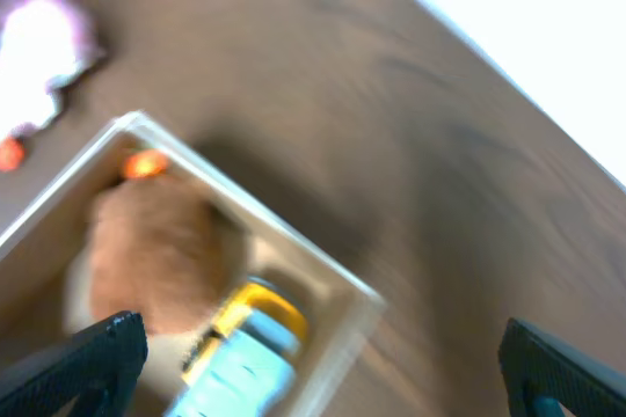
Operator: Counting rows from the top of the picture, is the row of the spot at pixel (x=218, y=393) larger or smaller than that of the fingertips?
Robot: The row number is larger for the spot at pixel (x=218, y=393).
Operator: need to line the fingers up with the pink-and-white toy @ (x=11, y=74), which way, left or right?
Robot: Hmm, left.
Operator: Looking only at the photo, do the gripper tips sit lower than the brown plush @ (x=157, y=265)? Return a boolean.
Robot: True.
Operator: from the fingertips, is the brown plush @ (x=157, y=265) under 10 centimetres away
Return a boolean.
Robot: false
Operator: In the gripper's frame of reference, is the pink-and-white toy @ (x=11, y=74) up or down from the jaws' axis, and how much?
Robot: You'd move 4.7 centimetres up.
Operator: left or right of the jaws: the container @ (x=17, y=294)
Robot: Left for the container @ (x=17, y=294).
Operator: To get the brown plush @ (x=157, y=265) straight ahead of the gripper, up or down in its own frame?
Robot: The gripper should go down.
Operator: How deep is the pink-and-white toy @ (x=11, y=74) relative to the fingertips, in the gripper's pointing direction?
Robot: That'd be 20.9 centimetres.
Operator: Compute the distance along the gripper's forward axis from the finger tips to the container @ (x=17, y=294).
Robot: 12.0 centimetres or so.
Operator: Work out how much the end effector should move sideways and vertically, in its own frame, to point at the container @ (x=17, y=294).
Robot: You'd move 19.2 centimetres left and 7.9 centimetres down.
